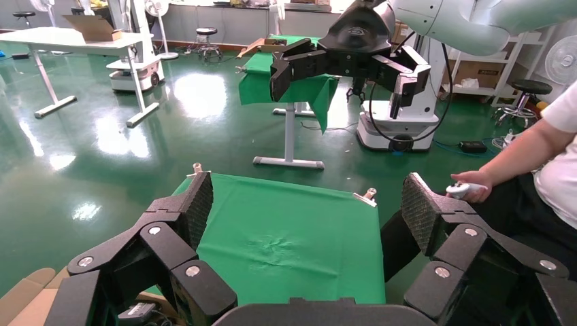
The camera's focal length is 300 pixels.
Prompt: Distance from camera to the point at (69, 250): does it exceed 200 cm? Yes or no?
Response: No.

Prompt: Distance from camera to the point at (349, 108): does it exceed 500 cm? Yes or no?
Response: No.

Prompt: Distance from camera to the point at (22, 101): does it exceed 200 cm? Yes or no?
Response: Yes.

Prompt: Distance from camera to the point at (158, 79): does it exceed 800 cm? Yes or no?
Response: No.

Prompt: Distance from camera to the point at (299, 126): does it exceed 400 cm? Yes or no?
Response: No.

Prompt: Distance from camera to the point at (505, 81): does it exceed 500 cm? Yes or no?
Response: No.

